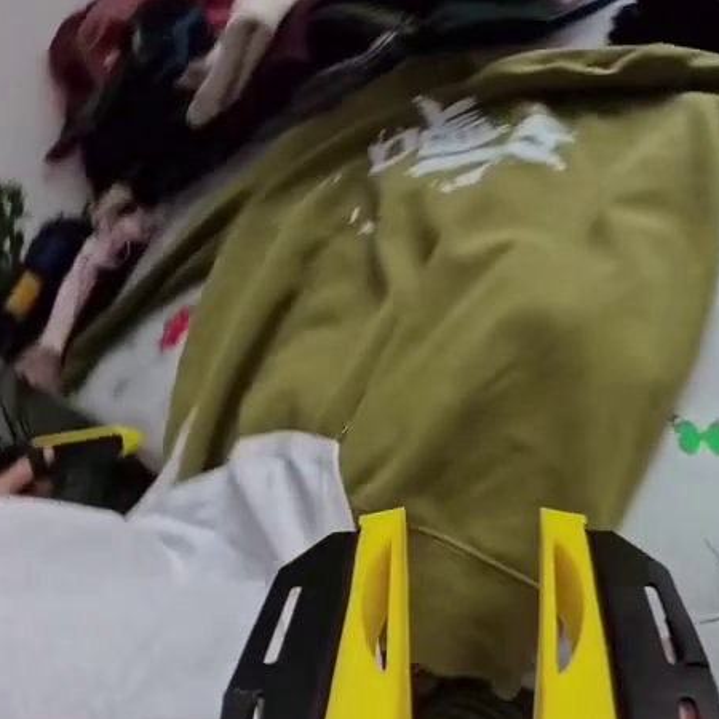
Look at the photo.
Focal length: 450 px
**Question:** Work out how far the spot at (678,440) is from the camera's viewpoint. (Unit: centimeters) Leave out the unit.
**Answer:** 19.5

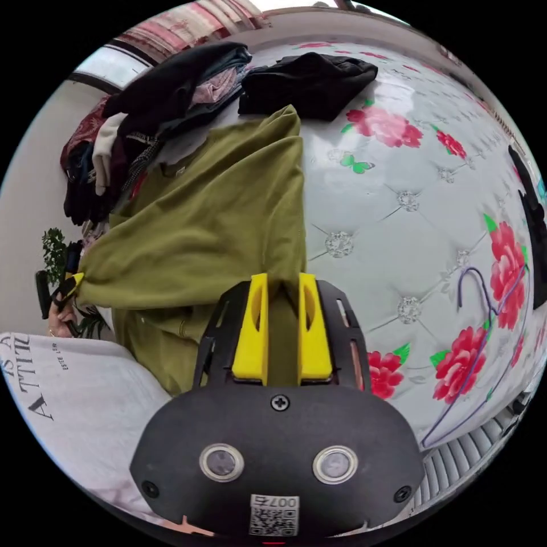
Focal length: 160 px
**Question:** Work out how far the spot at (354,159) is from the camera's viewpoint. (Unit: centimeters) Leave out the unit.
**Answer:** 16.8

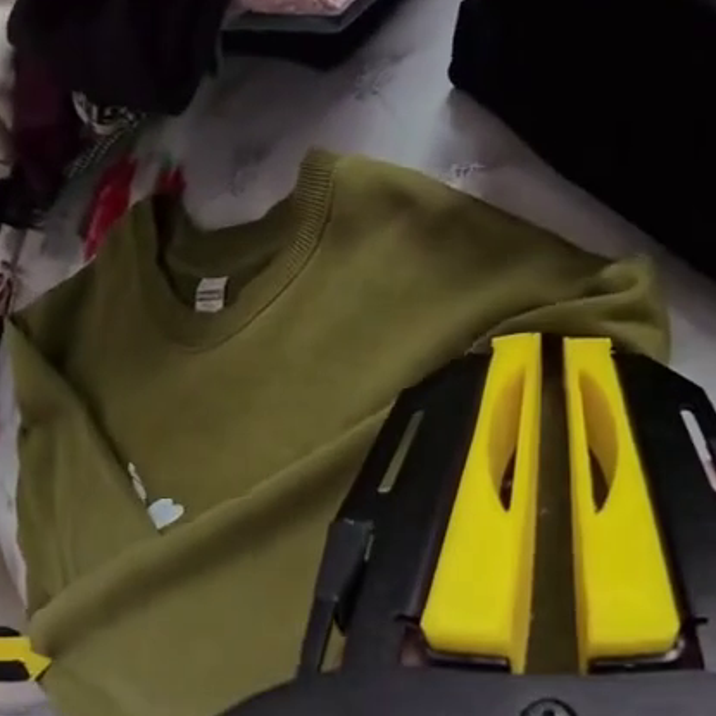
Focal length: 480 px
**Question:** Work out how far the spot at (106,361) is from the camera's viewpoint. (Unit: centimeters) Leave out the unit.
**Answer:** 37.4

